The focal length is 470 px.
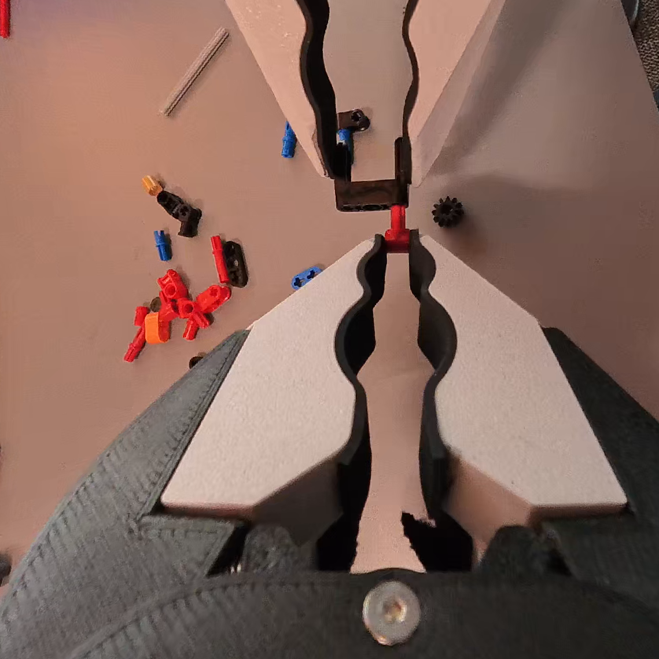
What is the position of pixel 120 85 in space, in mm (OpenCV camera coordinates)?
(-115, -141, 272)

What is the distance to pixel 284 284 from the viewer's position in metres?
0.225

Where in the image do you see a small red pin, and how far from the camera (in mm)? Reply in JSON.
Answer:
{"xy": [395, 236], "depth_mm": 143}

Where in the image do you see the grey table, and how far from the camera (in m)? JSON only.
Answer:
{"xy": [69, 105], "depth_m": 0.286}

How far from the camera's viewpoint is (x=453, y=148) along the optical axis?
19.5 cm

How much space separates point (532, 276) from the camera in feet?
0.589

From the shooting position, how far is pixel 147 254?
0.846ft

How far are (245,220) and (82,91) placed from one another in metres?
0.140

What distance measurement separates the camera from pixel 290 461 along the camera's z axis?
0.073 metres

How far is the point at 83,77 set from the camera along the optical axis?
28.4cm

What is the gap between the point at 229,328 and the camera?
23.6cm

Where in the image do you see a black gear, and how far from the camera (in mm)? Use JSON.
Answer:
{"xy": [446, 212], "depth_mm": 191}

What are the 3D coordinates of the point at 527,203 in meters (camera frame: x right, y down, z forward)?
(0.084, -0.054, 0.181)

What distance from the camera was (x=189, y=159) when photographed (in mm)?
251
